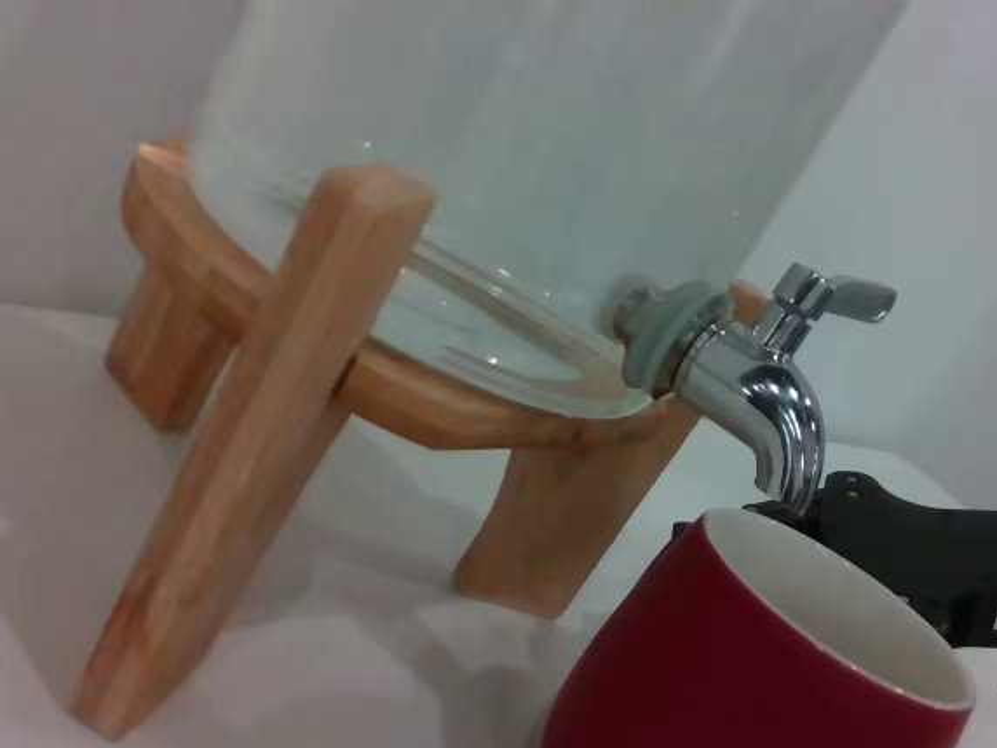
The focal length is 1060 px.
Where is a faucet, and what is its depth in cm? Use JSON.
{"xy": [729, 370], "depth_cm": 25.1}
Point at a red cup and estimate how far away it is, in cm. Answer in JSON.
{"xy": [760, 696], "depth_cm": 21.6}
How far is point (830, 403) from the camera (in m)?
0.79
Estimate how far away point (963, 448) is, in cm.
97.1
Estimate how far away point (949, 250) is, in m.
0.75
